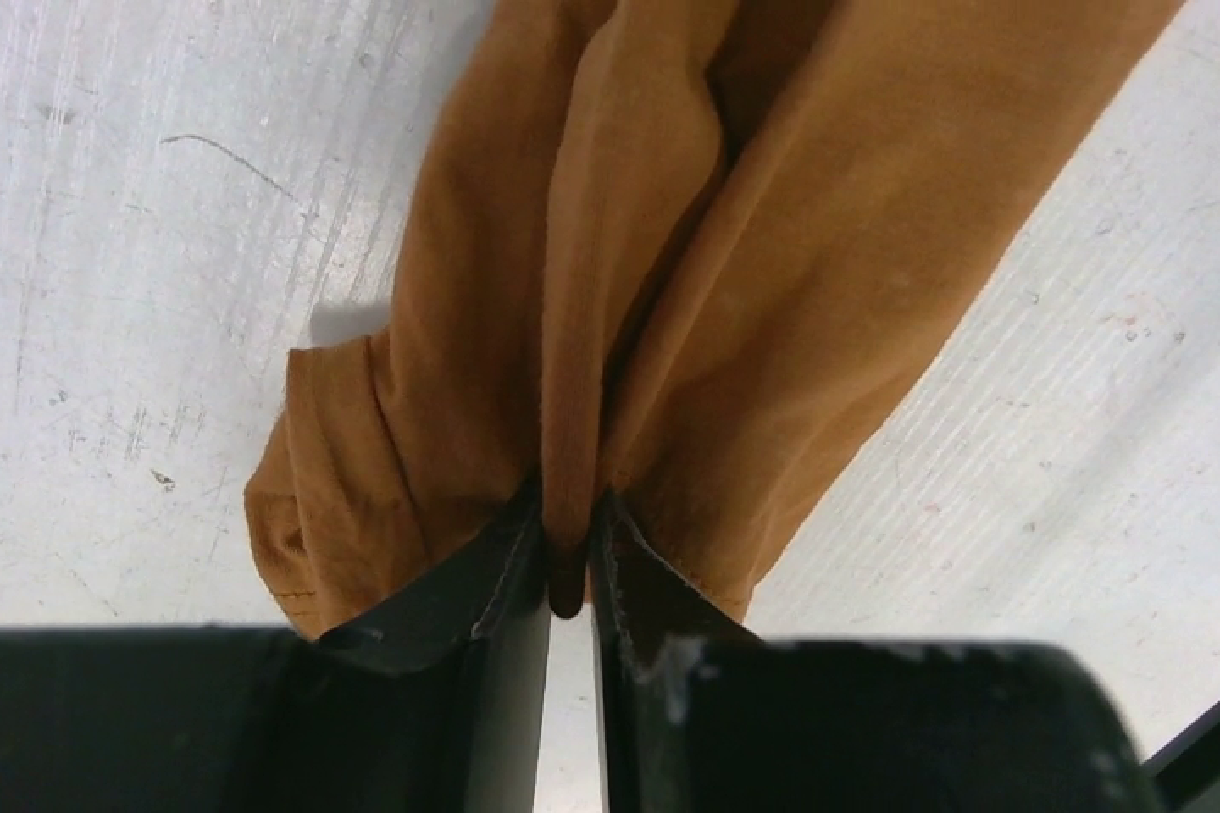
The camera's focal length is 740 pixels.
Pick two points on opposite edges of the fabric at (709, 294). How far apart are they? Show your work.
Real span ~ 9.5 cm
Edges: (445, 110), (885, 417)
Span in pixels = sqrt((885 - 445)**2 + (417 - 110)**2) = 537 px
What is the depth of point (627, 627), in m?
0.077
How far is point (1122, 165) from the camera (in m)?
0.131
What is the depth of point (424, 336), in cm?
12.0
